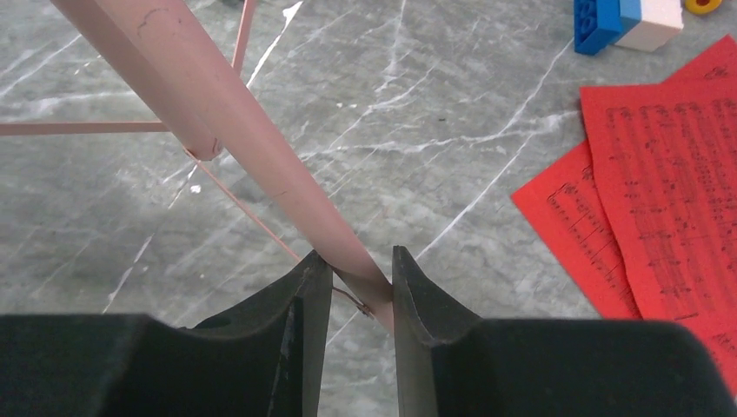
(1) Using depth, how far is point (419, 87) from the red sheet-music pages at (669, 174) in metres? A rough figure will do. Return JSON.
Solution: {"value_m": 0.22}
(2) Relative to the camera, is the red sheet-music pages at (669, 174) nearer than point (261, 294)? Return JSON.
Solution: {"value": false}
(3) I want to know how far point (419, 87) is from the camera. Report lengths in metres. A rough figure will do. Return JSON.
Solution: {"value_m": 0.30}
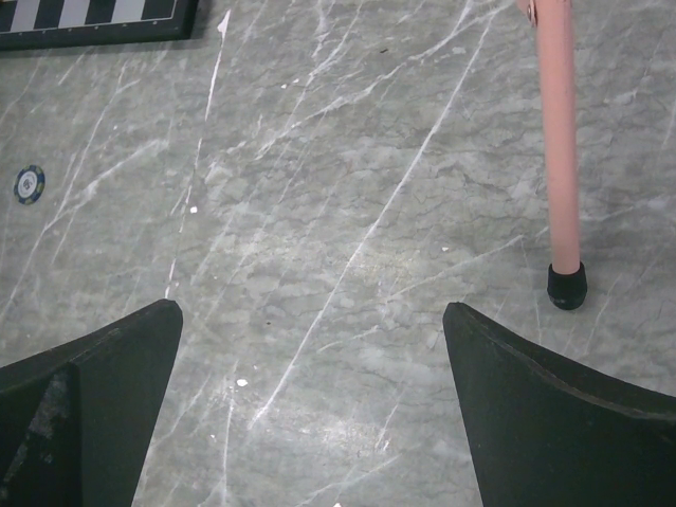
(4) Using depth, how far is point (539, 235) from point (608, 146) in metres? A rough figure will do. Return JSON.
Solution: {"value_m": 0.06}
(5) Relative to the camera, is point (98, 147) nearer than point (510, 107)? Return JSON.
Solution: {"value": false}
(6) I want to know how far point (359, 150) is from the camera. Report lengths in metres. A rough figure will do. Return JSON.
Solution: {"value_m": 0.33}
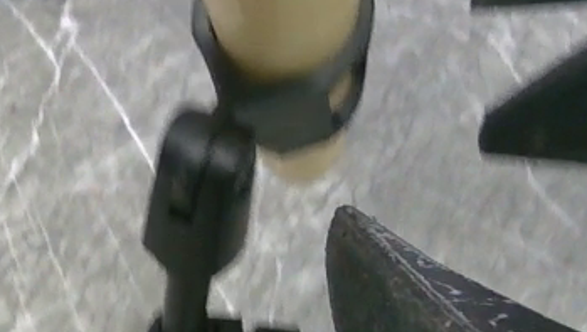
(7) Using depth, how far is point (66, 198) from the thin post at (189, 295) in metres? A rough figure will do. Return JSON.
Solution: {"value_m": 0.25}
(8) Relative to the camera, is the thin post at (189, 295) nearer than point (332, 49)? Return JSON.
Solution: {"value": false}
(9) I want to know how far point (446, 103) is from the camera. Report lengths in metres. A rough figure will do. Return JSON.
Solution: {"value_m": 0.52}
